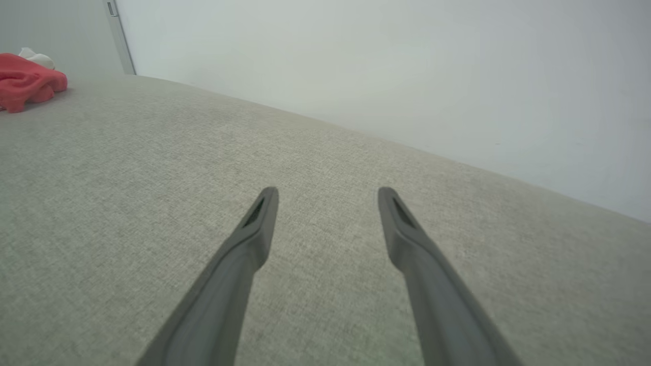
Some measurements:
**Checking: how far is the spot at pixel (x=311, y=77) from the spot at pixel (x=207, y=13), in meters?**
Measured in 3D, the distance from the spot at pixel (x=311, y=77) to the spot at pixel (x=207, y=13) is 0.302m.

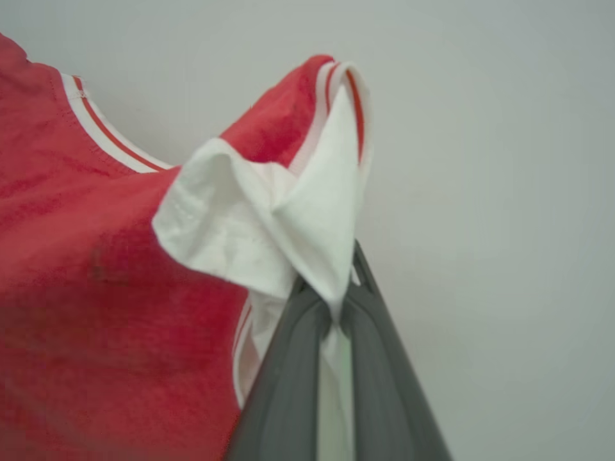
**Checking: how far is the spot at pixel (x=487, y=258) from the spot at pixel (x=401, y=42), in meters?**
Measured in 3D, the distance from the spot at pixel (x=487, y=258) to the spot at pixel (x=401, y=42) is 0.195m.

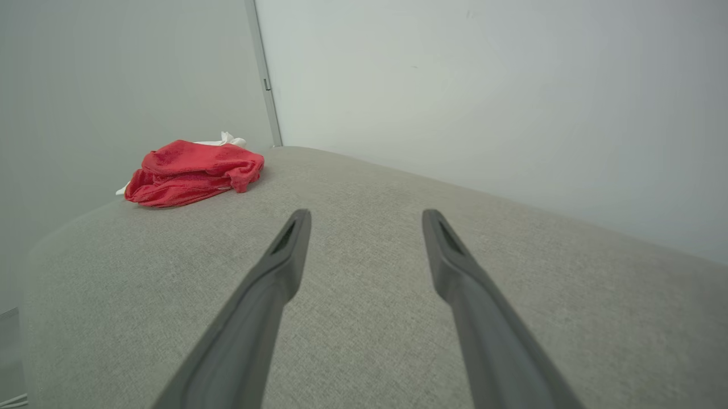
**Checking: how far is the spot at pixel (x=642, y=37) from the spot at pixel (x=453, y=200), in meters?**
Measured in 3D, the distance from the spot at pixel (x=642, y=37) to the spot at pixel (x=453, y=200) is 0.348m.

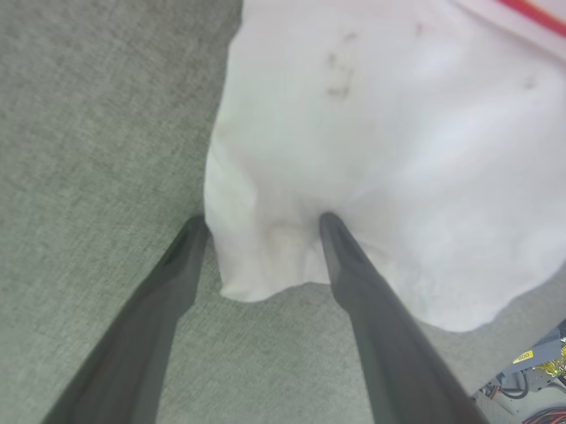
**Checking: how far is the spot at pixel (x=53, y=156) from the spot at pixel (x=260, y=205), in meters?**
Measured in 3D, the distance from the spot at pixel (x=53, y=156) to the spot at pixel (x=260, y=205) is 0.062m.

